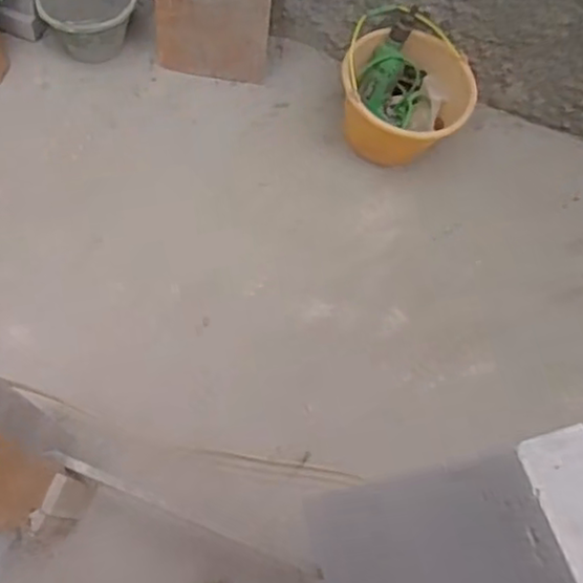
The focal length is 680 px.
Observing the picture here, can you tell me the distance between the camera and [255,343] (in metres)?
1.490

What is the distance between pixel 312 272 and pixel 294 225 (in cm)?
12.3

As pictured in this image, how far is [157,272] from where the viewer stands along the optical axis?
1514 mm

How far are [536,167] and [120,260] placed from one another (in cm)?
106.4

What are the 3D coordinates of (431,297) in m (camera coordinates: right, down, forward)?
(0.298, 0.006, 1.583)

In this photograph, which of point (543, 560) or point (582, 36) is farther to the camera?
point (582, 36)

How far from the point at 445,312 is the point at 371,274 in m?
0.175

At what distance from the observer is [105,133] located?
1.655m

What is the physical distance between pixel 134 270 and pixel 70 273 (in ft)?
0.512

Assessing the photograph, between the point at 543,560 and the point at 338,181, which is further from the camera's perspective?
the point at 338,181

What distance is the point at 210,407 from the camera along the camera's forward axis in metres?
1.476

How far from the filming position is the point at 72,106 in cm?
168.0

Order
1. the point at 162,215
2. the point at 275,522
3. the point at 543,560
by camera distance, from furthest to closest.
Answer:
1. the point at 162,215
2. the point at 275,522
3. the point at 543,560

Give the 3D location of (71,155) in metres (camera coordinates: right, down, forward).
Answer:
(-0.553, -0.342, 1.632)

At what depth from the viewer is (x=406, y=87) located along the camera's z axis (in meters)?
1.666

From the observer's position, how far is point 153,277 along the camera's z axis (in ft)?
4.970

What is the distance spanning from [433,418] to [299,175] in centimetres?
62.0

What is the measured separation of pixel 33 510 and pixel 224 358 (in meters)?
0.539

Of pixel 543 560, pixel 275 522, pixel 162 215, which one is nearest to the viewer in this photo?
pixel 543 560

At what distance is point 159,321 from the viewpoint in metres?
1.499

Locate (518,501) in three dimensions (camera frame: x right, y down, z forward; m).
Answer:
(0.184, 0.172, 0.633)

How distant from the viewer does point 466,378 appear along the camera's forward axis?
1.548m

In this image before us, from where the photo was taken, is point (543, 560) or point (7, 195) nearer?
point (543, 560)
